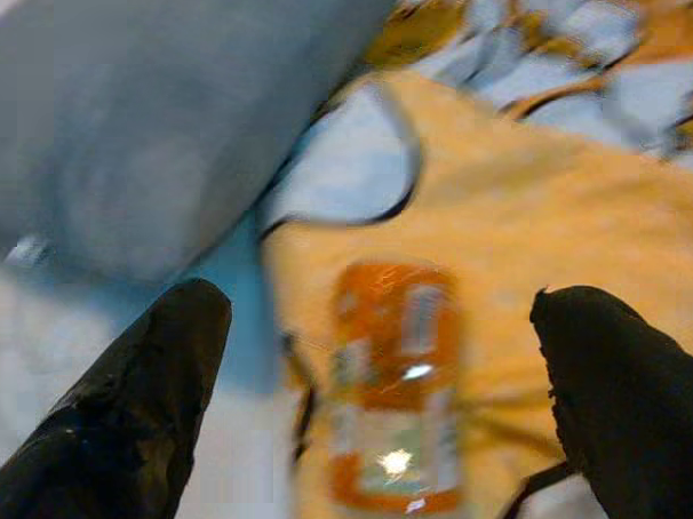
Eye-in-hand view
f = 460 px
The camera depth at the surface at (20,394) is 28.7 cm.
The camera depth at the surface at (692,166) is 30.7 cm.
The camera depth at the surface at (509,133) is 30.5 cm.
The camera depth at the surface at (472,114) is 31.3 cm.
The camera depth at the surface at (623,256) is 23.5 cm.
The camera depth at the surface at (602,373) is 7.7 cm.
Looking through the camera, the surface at (208,369) is about 8.9 cm away.
